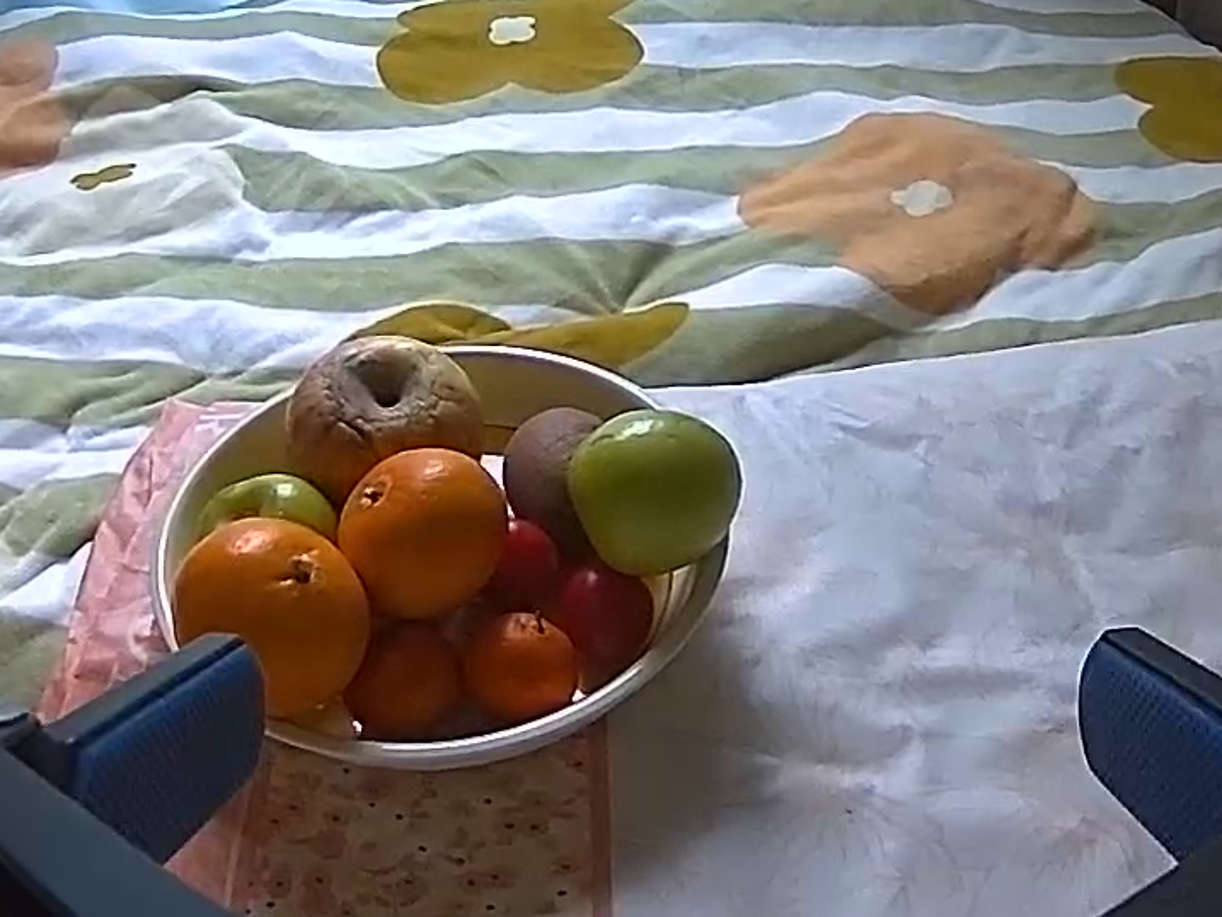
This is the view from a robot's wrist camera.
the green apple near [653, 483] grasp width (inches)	2.2
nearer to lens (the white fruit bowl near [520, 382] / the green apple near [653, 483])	green apple
